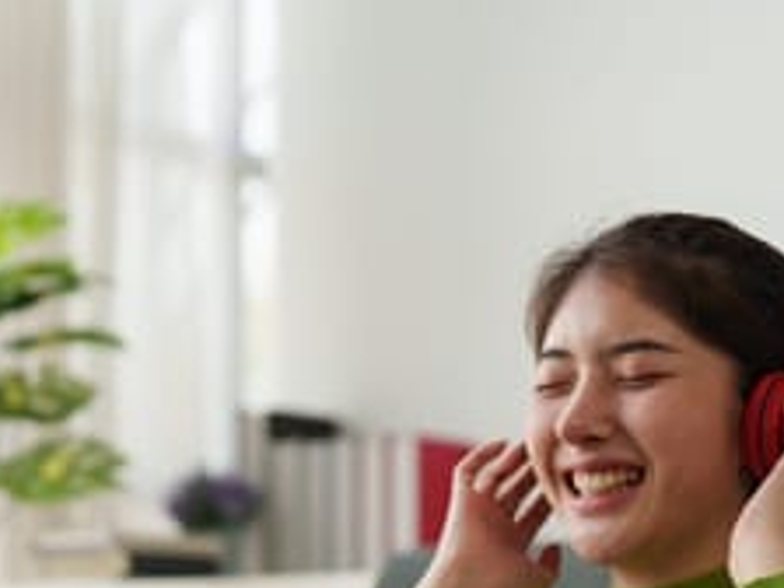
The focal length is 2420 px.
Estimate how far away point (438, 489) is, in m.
3.85
